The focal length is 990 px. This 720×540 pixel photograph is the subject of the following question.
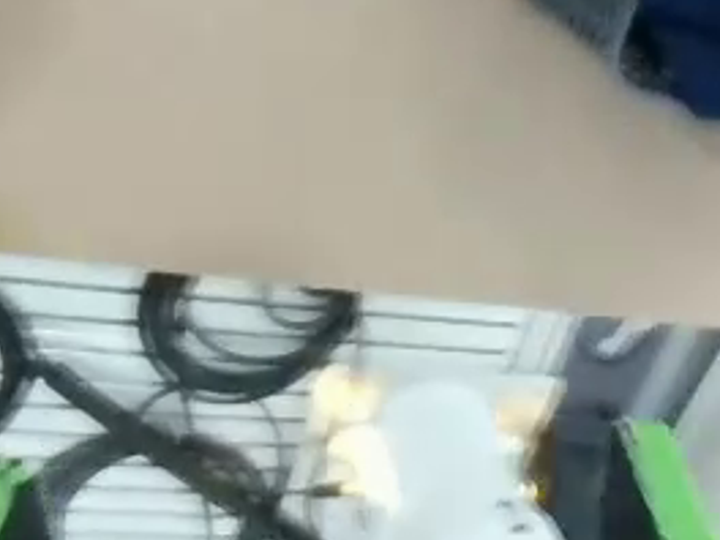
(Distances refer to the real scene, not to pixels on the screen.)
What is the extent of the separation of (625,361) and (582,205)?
1456 millimetres

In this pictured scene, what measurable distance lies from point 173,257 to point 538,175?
0.240 metres

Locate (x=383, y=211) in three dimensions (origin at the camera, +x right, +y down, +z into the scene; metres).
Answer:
(0.014, -0.036, 0.620)

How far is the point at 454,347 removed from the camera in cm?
87.1

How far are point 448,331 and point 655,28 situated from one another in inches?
17.49

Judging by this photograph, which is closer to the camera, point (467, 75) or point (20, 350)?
point (467, 75)

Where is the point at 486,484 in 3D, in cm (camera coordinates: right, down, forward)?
(10.5, 17.7, 80.6)

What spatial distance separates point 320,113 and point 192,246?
111 millimetres

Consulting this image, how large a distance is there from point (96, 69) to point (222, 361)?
1.190 feet

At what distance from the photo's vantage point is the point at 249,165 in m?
0.576

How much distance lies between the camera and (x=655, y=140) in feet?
2.139

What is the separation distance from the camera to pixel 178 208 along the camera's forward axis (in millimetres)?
576

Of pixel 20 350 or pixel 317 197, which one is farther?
pixel 20 350

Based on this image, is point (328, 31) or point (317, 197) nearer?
point (328, 31)

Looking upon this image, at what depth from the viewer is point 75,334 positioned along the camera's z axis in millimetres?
772

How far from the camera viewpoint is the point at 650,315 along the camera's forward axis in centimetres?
73.2

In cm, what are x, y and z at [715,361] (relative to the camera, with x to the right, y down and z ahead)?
(76.3, 19.8, 203.7)

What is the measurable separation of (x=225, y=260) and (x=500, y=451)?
381mm

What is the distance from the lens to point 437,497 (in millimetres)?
804

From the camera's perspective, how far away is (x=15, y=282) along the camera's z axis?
2.402ft

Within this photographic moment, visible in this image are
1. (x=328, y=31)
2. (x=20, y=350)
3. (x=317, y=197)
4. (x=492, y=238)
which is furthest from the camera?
(x=20, y=350)

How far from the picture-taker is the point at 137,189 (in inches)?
22.12

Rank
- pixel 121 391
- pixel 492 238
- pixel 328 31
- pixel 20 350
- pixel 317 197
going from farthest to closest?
1. pixel 121 391
2. pixel 20 350
3. pixel 492 238
4. pixel 317 197
5. pixel 328 31
